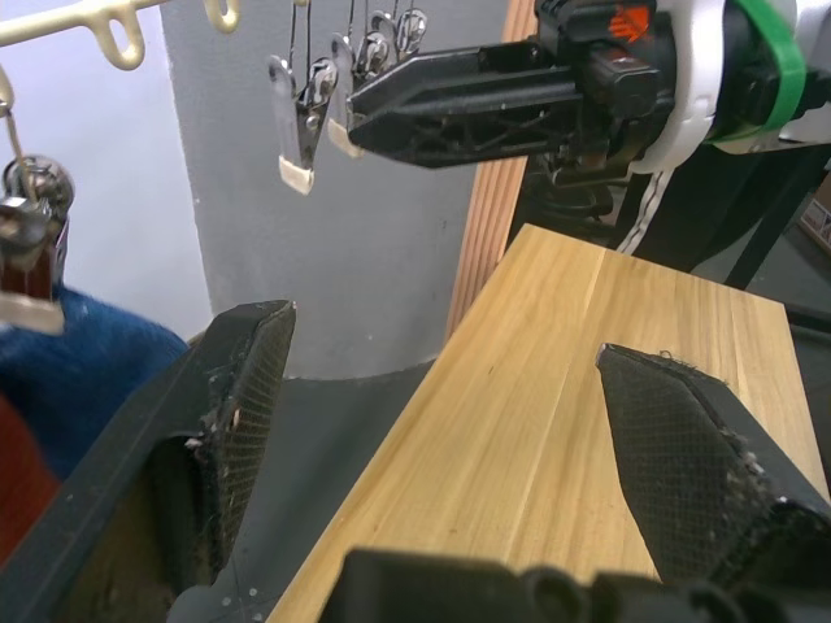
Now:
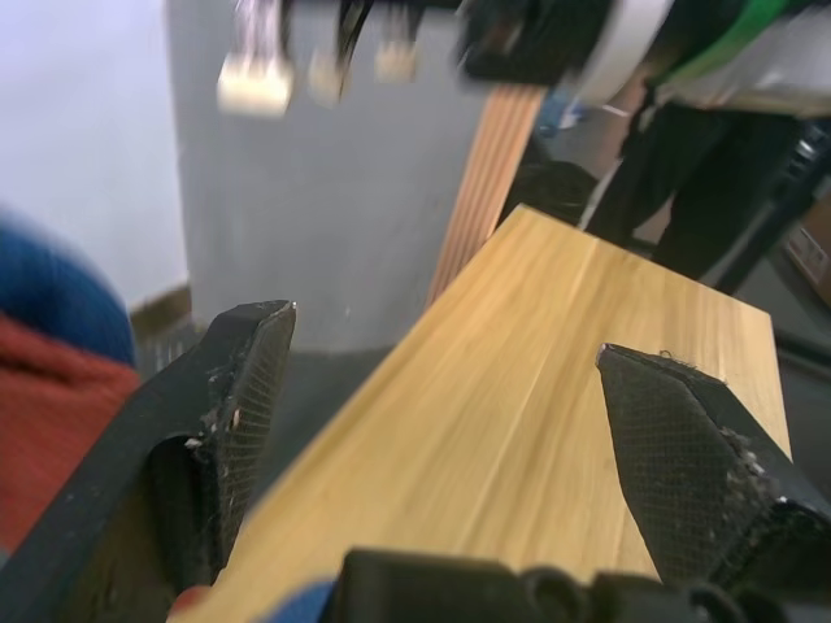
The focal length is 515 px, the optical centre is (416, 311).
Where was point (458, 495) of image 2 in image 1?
[498, 514]
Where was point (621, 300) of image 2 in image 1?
[634, 307]
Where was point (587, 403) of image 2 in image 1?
hidden
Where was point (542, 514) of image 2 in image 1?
[579, 525]
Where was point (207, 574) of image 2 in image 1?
on the gripper
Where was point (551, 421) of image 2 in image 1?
[578, 434]
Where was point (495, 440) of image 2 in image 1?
[527, 458]
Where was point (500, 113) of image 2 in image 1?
hidden
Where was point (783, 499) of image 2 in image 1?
on the gripper
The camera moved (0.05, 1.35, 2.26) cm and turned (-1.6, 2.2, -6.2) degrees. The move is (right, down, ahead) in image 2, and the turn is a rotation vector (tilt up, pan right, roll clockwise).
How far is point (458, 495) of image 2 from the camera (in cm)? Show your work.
In image 1: (498, 514)
Lens distortion: small
With the camera's turn undone = (498, 514) rotated by (1.6, -2.2, 6.2) degrees = (456, 503)
Parallax in y = 503 - 495 = 8 px, too small to triangulate
Depth by eye ≈ 29.3 cm
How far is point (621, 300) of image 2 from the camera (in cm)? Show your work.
In image 1: (634, 307)
Lens distortion: small
With the camera's turn undone = (634, 307) rotated by (1.6, -2.2, 6.2) degrees = (611, 315)
Parallax in y = 315 - 300 = 15 px
Pixels from centre = 315 - 311 = 4 px
Depth = (focal length × move down - pixels from centre × move ahead) / parallax = (515 × 1.35 - 4 × 2.26) / 15 = (695.25 - 9.04) / 15 = 686.21 / 15 = 45.7 cm
